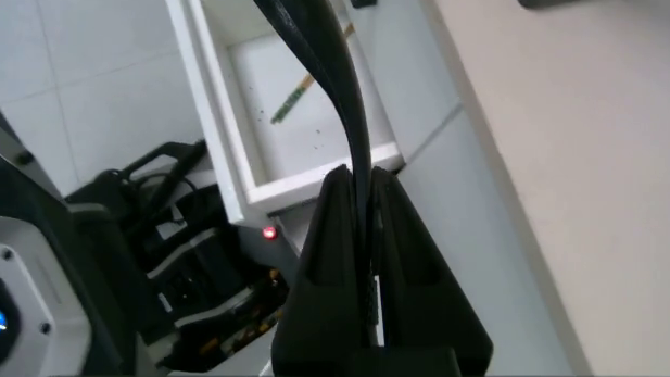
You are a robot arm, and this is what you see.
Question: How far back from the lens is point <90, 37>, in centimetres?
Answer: 108.1

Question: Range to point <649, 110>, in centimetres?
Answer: 16.7

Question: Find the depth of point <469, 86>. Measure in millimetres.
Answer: 170

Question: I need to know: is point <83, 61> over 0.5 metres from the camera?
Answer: Yes

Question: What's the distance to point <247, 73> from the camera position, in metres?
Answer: 0.606

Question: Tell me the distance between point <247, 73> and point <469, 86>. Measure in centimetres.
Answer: 51.0

